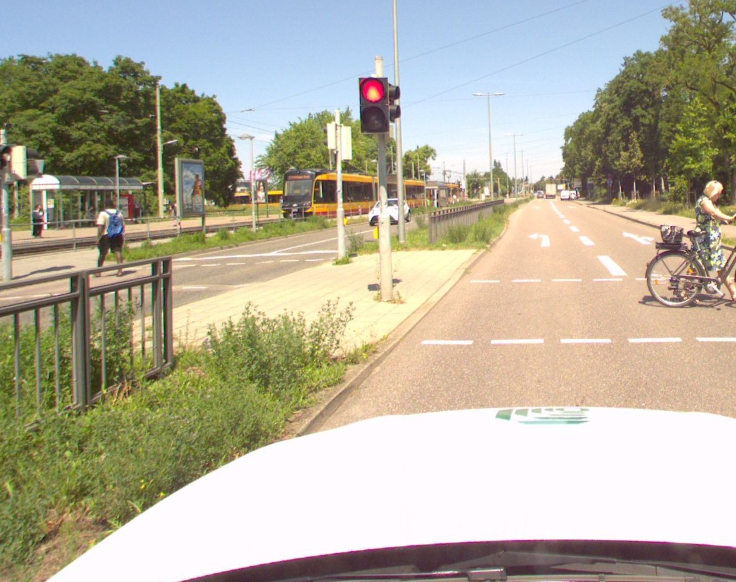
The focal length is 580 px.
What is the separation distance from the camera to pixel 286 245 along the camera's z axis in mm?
21972

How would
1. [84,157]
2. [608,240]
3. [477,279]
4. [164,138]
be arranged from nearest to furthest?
[477,279]
[608,240]
[84,157]
[164,138]

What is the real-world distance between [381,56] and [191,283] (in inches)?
266

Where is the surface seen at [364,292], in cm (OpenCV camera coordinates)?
(4, 1, 903)

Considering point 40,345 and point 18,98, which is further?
point 18,98

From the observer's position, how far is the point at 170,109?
69959 millimetres

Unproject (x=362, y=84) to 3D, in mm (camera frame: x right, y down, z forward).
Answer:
(-65, -2626, 7481)

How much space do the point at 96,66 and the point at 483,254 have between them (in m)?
60.8

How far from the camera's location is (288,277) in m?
11.9

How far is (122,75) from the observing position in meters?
60.3

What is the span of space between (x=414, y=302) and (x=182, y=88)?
260 ft

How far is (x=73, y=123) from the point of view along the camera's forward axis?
59405 mm

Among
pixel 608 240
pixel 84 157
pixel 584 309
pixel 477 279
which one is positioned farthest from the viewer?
pixel 84 157

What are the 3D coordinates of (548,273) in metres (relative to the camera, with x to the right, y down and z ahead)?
(3.31, -0.26, 10.28)

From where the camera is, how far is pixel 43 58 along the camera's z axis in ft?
204

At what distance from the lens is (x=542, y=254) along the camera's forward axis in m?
13.3

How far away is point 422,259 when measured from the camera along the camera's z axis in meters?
12.7

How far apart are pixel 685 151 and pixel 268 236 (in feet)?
69.7

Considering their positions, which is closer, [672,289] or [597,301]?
[672,289]

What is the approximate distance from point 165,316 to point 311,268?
7871 millimetres

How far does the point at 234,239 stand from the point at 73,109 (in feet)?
152

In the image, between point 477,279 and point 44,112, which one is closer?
point 477,279

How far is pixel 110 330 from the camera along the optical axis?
191 inches
